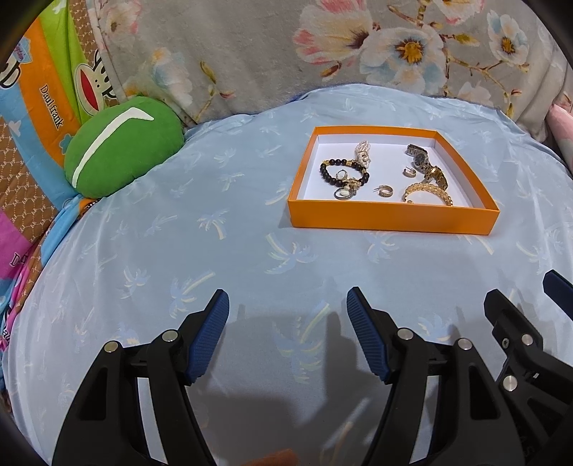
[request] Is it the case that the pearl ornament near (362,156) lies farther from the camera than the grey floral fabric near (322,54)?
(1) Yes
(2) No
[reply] 2
